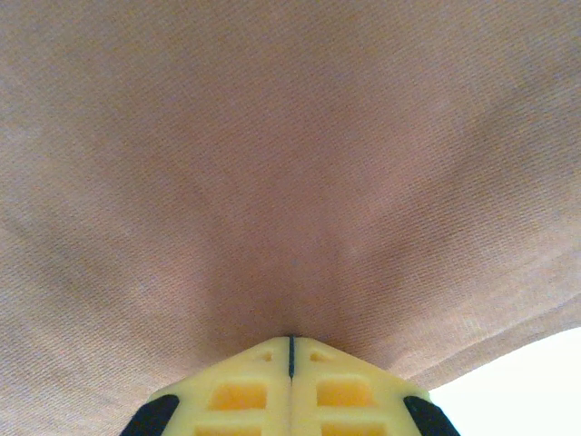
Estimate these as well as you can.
<question>what is distance of the spot at pixel (495,311) to the camera</question>
<answer>8.9 centimetres.</answer>
<question>Let me know the depth of the spot at pixel (85,331).</question>
<answer>9.0 centimetres.</answer>
<question>How far away does the spot at pixel (399,310) sit from the point where this was shot?</question>
<answer>8.5 centimetres.</answer>
<question>please estimate depth for the spot at pixel (393,97)</question>
<answer>7.6 centimetres.</answer>
<question>From the spot at pixel (85,331), how far is the spot at pixel (150,248)?</question>
<answer>2.9 centimetres.</answer>
<question>Give me the range from the camera to the spot at pixel (150,248).</question>
<answer>8.5 centimetres.</answer>
<question>Depth to the spot at pixel (546,183), please.</question>
<answer>7.6 centimetres.</answer>
<question>Work out how far the spot at pixel (300,245) is from the camera's viewpoint.</question>
<answer>8.4 centimetres.</answer>
